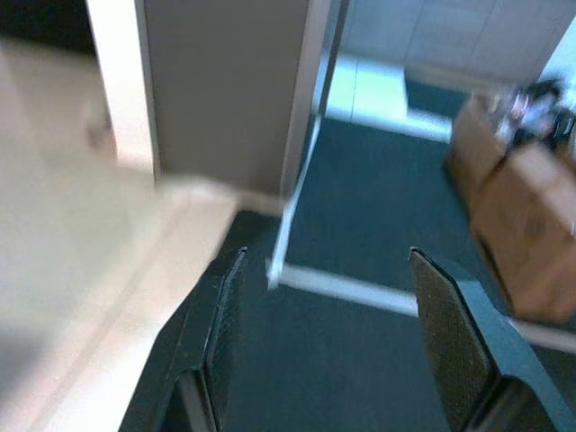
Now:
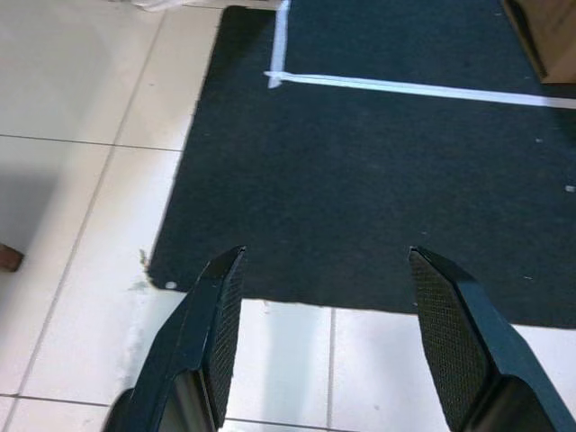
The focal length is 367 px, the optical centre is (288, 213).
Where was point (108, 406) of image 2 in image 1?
out of view
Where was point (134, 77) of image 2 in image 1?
[146, 252]
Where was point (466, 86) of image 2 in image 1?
hidden
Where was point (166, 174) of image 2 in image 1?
hidden
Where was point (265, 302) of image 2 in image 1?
out of view
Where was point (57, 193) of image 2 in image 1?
[36, 363]
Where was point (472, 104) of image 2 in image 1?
hidden
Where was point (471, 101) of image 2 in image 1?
hidden
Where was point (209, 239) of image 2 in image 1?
out of view
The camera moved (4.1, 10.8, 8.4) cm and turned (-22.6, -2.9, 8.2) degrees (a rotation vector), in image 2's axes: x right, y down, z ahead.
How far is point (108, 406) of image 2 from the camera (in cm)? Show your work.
In image 1: out of view, so can't triangulate
Estimated depth ≈ 62.4 cm
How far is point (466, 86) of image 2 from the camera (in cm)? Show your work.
In image 1: hidden, so can't triangulate
Estimated depth ≈ 97.1 cm
